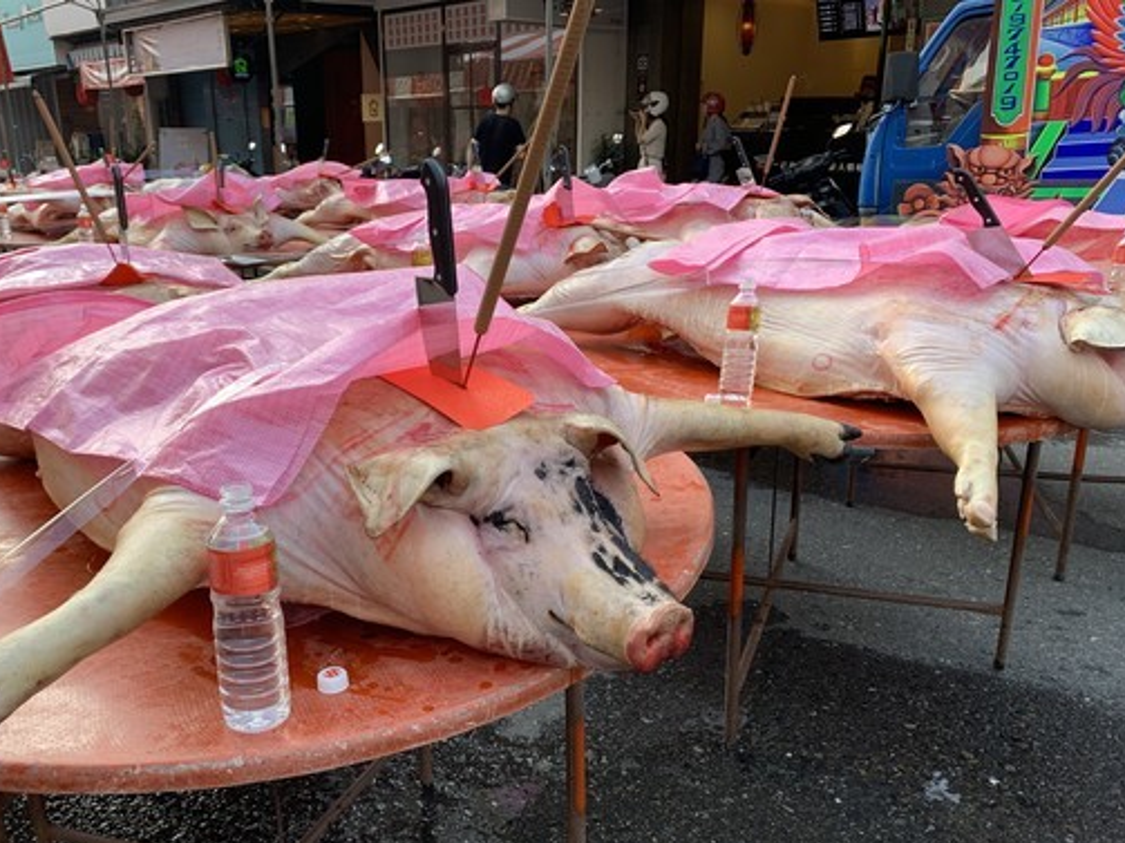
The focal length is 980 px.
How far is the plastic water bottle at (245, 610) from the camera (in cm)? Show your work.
Endpoints: (234, 484), (257, 734)
True size ≈ 33.9 cm
Apparent size = √((257 - 234)² + (734 - 484)²) = 251 px
Depth = focal length · true size / apparent size = 980 · 33.9 / 251 = 132.4 cm
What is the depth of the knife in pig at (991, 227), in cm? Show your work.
Endpoints: (951, 169), (1016, 278)
True size ≈ 36.6 cm
Apparent size = √((1016 - 951)² + (278 - 169)²) = 127 px
Depth = focal length · true size / apparent size = 980 · 36.6 / 127 = 282.4 cm
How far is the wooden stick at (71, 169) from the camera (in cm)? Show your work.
Endpoints: (32, 89), (105, 239)
True size ≈ 45.3 cm
Apparent size = √((105 - 32)² + (239 - 89)²) = 167 px
Depth = focal length · true size / apparent size = 980 · 45.3 / 167 = 265.8 cm
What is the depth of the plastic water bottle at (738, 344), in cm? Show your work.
Endpoints: (748, 281), (734, 404)
True size ≈ 33.9 cm
Apparent size = √((748 - 734)² + (404 - 281)²) = 124 px
Depth = focal length · true size / apparent size = 980 · 33.9 / 124 = 267.9 cm
